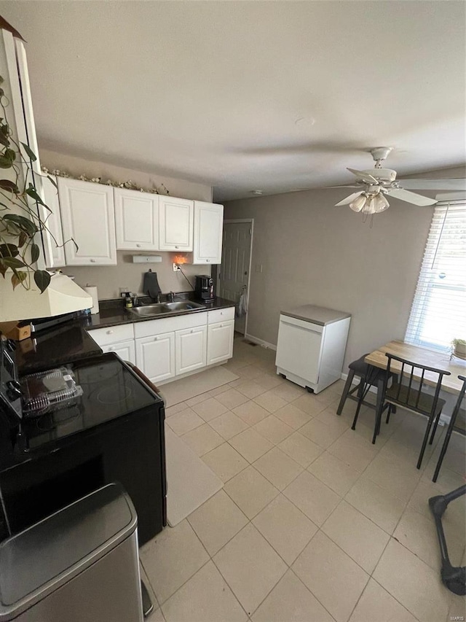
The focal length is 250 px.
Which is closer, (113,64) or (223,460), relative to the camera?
(113,64)

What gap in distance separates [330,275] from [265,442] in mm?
2218

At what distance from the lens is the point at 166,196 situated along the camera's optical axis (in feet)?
9.18

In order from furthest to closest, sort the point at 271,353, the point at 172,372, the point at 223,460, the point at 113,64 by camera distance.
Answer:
1. the point at 271,353
2. the point at 172,372
3. the point at 223,460
4. the point at 113,64

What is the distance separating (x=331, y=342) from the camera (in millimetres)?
2953

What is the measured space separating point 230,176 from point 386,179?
67.0 inches

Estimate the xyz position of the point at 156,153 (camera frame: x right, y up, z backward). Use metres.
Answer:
(-0.66, 1.37, -2.17)

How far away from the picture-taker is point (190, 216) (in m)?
3.02

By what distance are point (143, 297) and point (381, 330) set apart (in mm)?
2907

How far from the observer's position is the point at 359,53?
96cm

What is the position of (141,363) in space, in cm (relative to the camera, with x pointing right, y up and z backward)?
(-98, -56, -267)

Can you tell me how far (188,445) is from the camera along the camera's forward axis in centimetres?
214

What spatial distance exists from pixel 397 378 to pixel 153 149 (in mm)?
3122

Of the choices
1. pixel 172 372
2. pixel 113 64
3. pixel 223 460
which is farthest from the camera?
pixel 172 372

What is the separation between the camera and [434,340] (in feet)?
8.29

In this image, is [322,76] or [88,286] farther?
[88,286]

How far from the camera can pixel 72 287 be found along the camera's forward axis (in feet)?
5.05

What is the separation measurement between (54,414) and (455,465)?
297 cm

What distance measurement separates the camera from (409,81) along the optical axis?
3.58ft

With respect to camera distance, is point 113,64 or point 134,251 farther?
point 134,251

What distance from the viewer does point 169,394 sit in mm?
2861

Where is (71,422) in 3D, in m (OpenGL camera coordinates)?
(-0.72, -0.50, -1.11)

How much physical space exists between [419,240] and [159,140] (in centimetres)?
261
